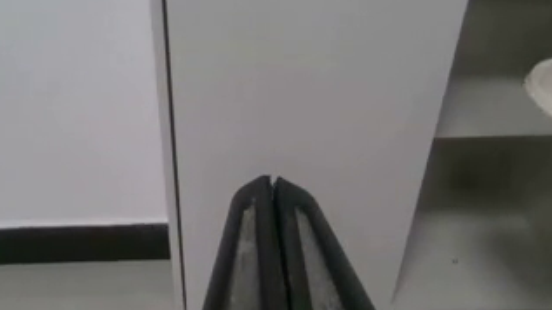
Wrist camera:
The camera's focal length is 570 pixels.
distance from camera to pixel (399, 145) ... 49.6 centimetres.
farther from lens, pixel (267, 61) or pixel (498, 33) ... Pixel (498, 33).
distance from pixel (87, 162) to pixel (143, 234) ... 13.0 centimetres.
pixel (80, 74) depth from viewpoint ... 66.6 centimetres.
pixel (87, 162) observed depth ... 72.1 centimetres.
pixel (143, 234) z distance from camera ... 77.6 centimetres.
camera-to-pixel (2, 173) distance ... 70.9 centimetres.
